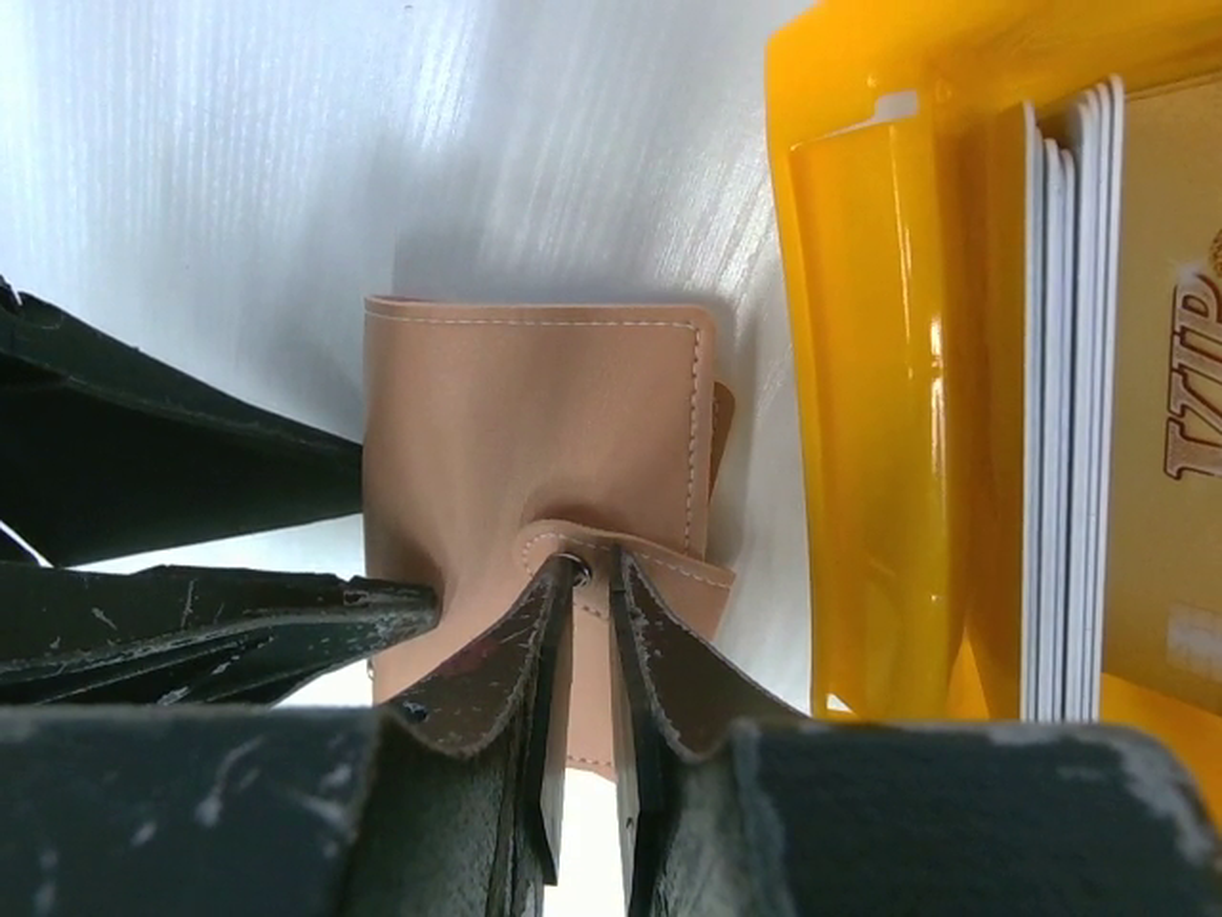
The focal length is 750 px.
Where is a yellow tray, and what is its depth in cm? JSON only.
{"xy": [892, 96], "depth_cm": 8.5}
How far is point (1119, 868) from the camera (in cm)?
3.0
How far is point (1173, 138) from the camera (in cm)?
9.5
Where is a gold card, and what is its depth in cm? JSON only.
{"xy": [1165, 526], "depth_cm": 10.7}
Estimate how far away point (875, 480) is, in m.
0.10
